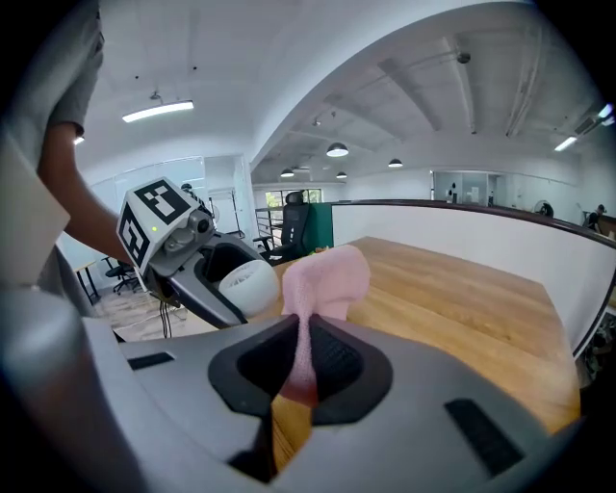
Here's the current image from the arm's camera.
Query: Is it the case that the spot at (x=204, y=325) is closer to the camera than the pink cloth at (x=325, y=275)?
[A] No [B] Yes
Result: A
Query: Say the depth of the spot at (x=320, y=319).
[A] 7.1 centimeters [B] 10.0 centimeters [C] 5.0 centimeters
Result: B
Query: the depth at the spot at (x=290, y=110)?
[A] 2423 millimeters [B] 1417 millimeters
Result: B
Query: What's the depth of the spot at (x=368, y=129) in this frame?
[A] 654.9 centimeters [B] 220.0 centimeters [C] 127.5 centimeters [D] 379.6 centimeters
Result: D
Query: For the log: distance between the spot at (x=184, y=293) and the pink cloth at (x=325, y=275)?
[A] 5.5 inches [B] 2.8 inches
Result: A
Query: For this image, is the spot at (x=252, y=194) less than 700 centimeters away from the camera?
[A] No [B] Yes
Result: B
